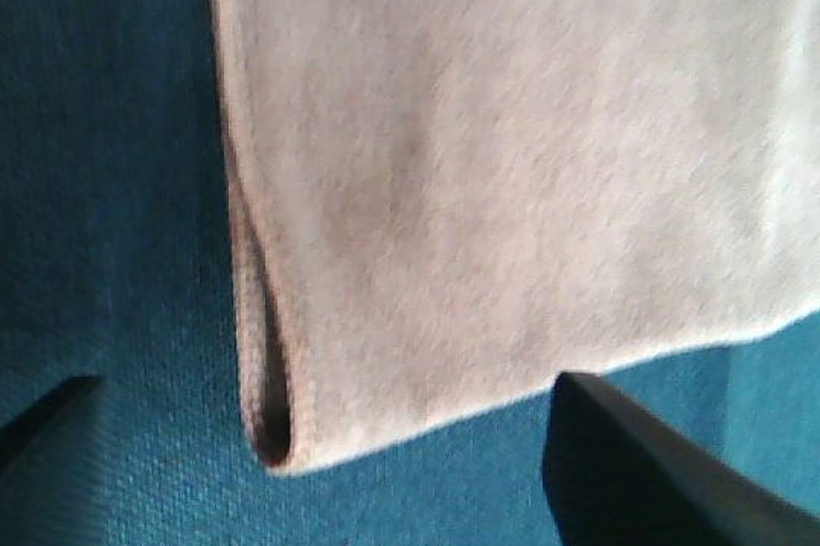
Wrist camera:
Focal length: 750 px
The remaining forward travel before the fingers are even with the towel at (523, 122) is 3.0 in.
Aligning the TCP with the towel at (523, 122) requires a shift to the right.
